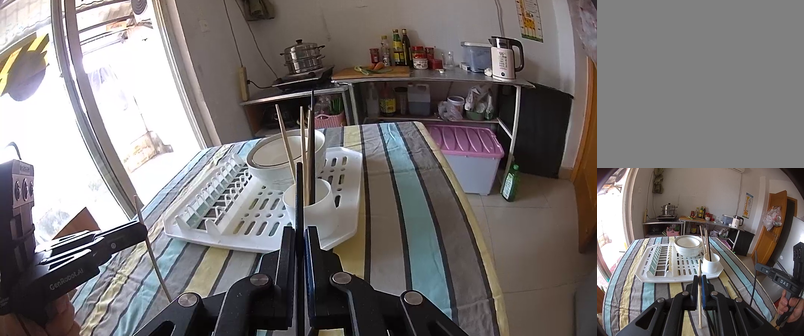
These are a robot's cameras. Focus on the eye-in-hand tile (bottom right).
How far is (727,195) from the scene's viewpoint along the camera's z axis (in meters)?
1.241

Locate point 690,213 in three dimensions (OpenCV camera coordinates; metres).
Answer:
(-0.185, -0.888, 1.441)

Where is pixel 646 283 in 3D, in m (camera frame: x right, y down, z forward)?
(-0.197, 0.101, 0.237)

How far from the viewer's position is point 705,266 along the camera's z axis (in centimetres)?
31.7

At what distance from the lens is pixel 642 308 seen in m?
0.157

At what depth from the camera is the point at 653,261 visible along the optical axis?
31.9cm

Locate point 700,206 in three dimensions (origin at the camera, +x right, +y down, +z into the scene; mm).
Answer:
(30, -1026, 1375)

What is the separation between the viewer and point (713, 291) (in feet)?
0.264

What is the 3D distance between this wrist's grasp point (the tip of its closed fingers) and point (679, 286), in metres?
0.166

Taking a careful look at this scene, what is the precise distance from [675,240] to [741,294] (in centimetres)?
38.9

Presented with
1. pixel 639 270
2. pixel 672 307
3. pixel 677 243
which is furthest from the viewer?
pixel 677 243

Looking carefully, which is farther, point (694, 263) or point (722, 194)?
point (722, 194)

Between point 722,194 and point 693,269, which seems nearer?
point 693,269

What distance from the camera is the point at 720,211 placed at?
1.462 m

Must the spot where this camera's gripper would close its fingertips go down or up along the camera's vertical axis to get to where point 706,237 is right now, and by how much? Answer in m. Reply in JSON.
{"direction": "up", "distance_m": 0.122}

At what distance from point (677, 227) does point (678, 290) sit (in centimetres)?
117.7

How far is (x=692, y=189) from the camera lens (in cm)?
115.3

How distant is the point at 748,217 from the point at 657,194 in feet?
7.041

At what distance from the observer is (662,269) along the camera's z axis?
306mm

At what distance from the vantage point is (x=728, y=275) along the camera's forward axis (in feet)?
1.131

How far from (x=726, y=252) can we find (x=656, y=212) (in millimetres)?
1623

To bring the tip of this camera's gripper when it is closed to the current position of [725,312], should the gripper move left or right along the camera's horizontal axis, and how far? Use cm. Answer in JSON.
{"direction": "right", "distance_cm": 2.2}

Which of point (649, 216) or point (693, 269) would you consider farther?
point (649, 216)

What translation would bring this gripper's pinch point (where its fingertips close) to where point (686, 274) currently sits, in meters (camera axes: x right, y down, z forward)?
(-0.051, 0.035, 0.174)

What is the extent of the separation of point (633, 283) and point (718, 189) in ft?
6.196

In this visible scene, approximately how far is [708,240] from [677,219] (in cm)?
113.9

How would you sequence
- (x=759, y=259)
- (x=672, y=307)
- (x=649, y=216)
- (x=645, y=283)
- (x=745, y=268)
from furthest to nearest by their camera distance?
(x=759, y=259), (x=649, y=216), (x=745, y=268), (x=645, y=283), (x=672, y=307)
